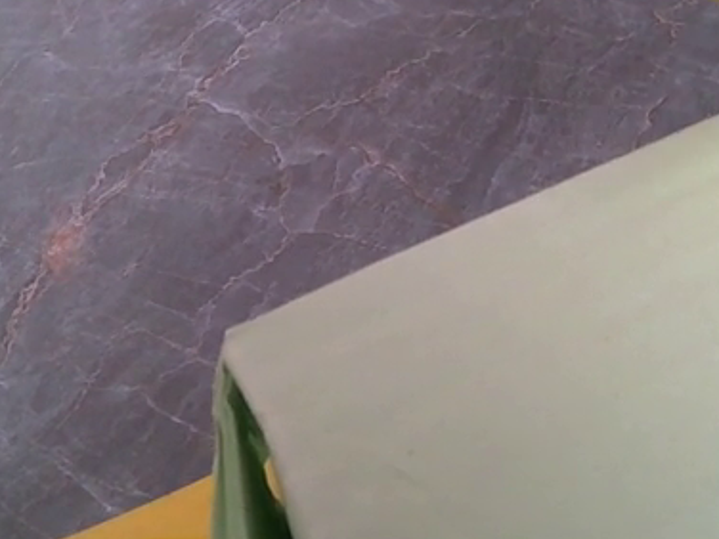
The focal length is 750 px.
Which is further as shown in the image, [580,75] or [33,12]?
[33,12]

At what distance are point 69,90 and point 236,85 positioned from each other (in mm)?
52

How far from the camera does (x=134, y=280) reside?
0.18 meters

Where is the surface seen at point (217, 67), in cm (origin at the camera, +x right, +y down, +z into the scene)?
(-4.5, -6.4, 23.2)

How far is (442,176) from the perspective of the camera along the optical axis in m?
0.20

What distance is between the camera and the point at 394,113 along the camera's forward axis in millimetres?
216

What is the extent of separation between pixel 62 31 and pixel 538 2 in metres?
0.16

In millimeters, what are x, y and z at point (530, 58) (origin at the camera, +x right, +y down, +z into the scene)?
(52, -65, 227)

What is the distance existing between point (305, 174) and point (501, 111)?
6.0 centimetres

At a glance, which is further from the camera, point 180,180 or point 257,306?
point 180,180

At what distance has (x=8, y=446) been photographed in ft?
0.53

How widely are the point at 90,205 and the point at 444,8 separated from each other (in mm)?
130

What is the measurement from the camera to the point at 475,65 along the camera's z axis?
0.23m

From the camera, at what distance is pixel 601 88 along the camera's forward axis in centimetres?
21.8

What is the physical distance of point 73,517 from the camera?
0.498 feet

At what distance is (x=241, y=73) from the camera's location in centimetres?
22.9

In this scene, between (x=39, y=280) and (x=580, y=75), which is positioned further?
(x=580, y=75)

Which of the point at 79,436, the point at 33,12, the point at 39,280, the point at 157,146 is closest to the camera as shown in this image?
the point at 79,436

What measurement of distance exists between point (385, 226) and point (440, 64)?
66 millimetres

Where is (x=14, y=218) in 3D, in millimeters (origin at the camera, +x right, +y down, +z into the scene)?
(-93, -14, 198)

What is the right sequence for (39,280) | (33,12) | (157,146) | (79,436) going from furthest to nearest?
(33,12)
(157,146)
(39,280)
(79,436)

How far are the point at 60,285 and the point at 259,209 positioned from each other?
0.05 m

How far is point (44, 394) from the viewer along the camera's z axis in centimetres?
16.8
